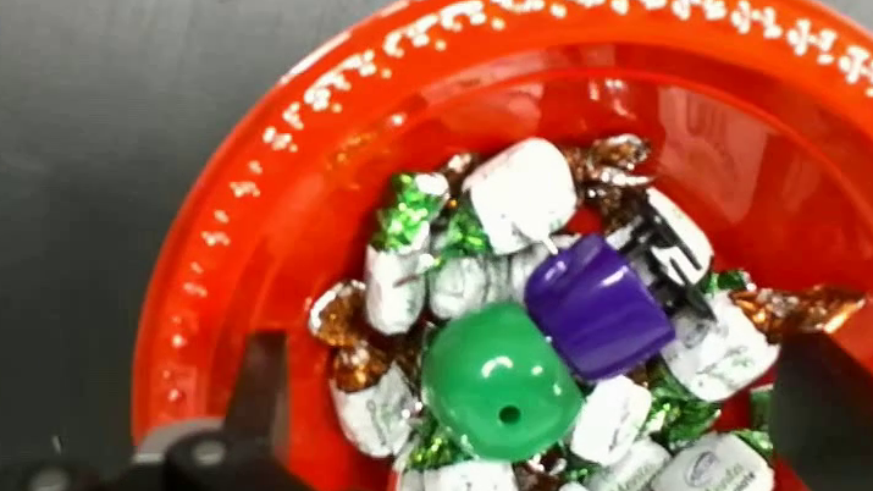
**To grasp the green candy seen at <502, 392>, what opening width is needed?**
2.7 centimetres.

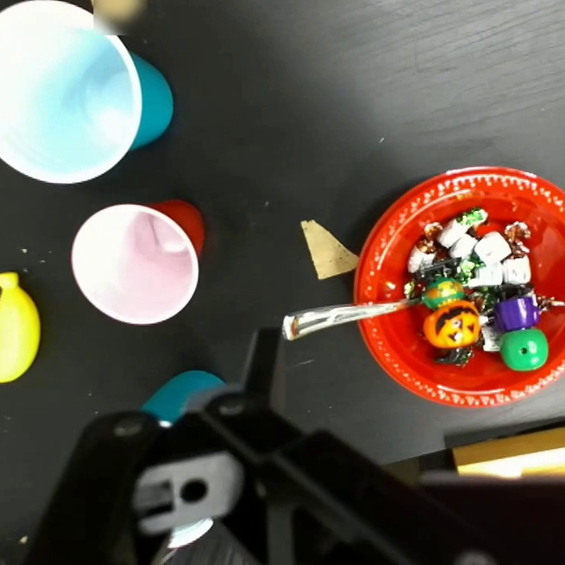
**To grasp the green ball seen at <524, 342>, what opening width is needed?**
3.2 centimetres.

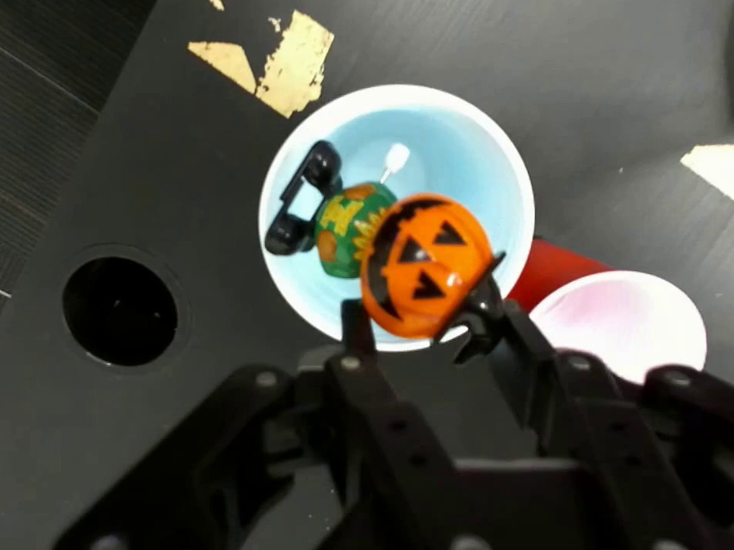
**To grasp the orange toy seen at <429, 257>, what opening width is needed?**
2.9 centimetres.

